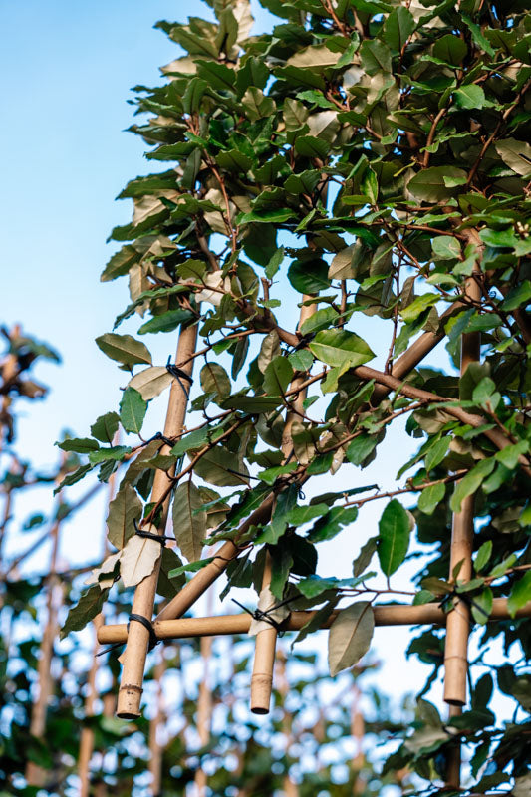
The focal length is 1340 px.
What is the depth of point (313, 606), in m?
1.18
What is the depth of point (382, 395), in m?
1.23
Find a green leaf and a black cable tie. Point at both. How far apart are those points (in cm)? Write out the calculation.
Green leaf: at (189, 520), depth ≈ 126.5 cm
Black cable tie: at (145, 625), depth ≈ 122.6 cm
Gap in the image plane ≈ 10.0 cm
Depth gap = 126.5 - 122.6 = 3.9 cm
Straight-line distance = sqrt(gap in the image plane^2 + depth gap^2) = sqrt(10.0^2 + 3.9^2) = 10.7 cm
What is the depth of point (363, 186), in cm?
124.9
